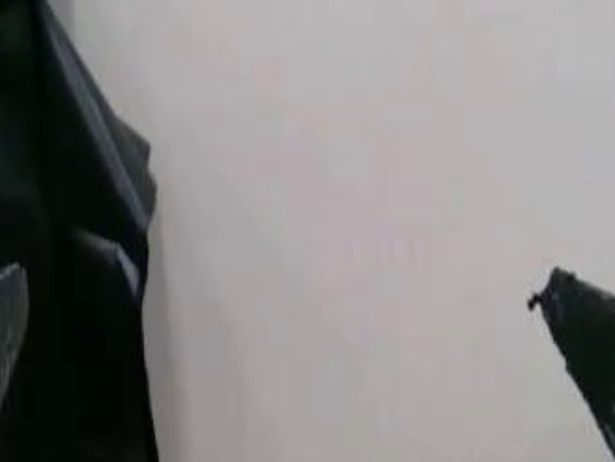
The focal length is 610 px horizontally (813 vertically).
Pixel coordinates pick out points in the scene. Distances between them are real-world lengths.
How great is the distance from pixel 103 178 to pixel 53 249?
0.266 feet

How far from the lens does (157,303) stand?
442mm

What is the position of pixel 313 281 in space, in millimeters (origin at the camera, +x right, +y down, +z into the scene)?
(2, 28, 448)

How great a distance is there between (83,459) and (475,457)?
28.9cm

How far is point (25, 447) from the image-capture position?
0.431 m

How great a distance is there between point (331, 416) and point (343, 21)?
21.3 centimetres

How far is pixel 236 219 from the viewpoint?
43.9 centimetres

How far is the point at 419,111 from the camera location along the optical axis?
0.445 m

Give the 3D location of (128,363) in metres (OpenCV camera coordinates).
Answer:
(-0.110, 0.061, 0.359)

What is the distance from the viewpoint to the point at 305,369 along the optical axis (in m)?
0.453

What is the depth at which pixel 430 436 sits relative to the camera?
18.35 inches

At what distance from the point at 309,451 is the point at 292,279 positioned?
100 mm

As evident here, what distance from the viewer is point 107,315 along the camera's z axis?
1.197ft

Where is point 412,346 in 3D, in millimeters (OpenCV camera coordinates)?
(75, 64, 459)

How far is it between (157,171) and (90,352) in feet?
0.359

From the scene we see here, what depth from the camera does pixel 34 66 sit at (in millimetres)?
395

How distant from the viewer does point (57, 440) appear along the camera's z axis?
423 mm

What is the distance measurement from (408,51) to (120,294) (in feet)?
0.767
